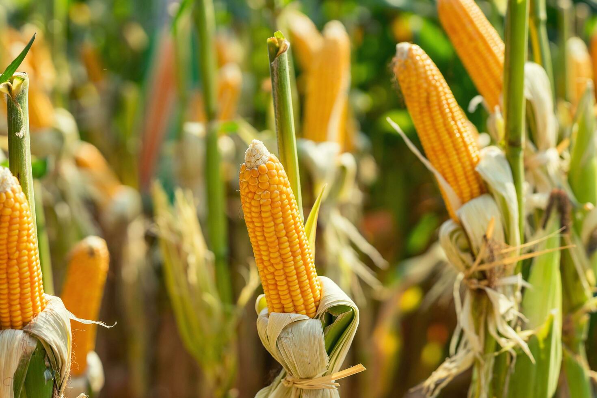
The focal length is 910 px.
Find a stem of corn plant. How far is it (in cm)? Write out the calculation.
Pixel: (22, 151)
Opposite edges: (12, 77), (48, 292)
Size in the image = √((48 − 12)² + (292 − 77)²) = 218 px
Actual size ≈ 19.3 cm
Depth = focal length × actual size / size in the image = 910 × 19.3 / 218 = 80.6 cm
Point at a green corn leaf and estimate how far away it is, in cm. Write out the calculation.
Pixel: (313, 221)
Opposite edges: (313, 257), (324, 185)
Size in the image = √((324 − 313)² + (257 − 185)²) = 73 px
Actual size ≈ 7.0 cm
Depth = focal length × actual size / size in the image = 910 × 7.0 / 73 = 87.3 cm
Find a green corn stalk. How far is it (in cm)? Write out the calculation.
Pixel: (283, 111)
Opposite edges: (276, 32), (303, 218)
Size in the image = √((303 − 276)² + (218 − 32)²) = 188 px
Actual size ≈ 17.4 cm
Depth = focal length × actual size / size in the image = 910 × 17.4 / 188 = 84.2 cm
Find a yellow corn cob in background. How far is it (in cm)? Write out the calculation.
Pixel: (439, 123)
Opposite edges: (403, 43), (472, 198)
Size in the image = √((472 − 403)² + (198 − 43)²) = 170 px
Actual size ≈ 17.7 cm
Depth = focal length × actual size / size in the image = 910 × 17.7 / 170 = 94.7 cm
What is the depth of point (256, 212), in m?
0.776
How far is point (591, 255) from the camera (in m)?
1.101
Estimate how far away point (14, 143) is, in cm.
80.8
